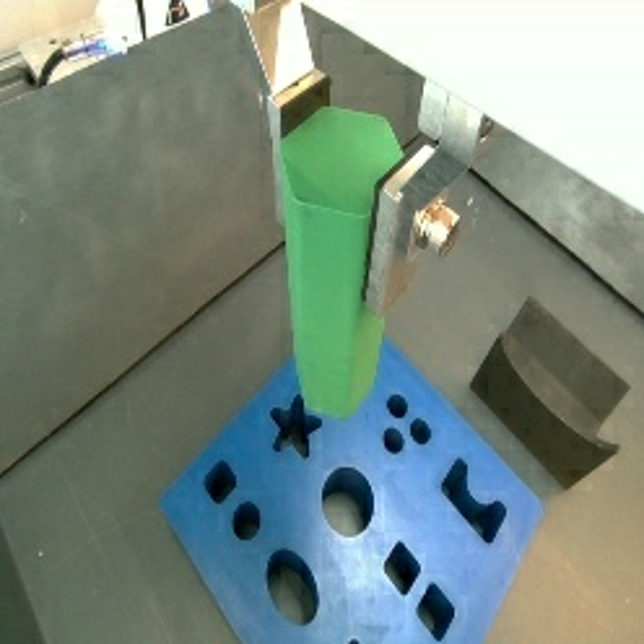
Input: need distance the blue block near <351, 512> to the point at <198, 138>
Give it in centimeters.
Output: 33.3
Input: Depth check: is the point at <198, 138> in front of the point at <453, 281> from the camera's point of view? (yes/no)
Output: yes
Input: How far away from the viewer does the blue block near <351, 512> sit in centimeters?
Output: 37.6
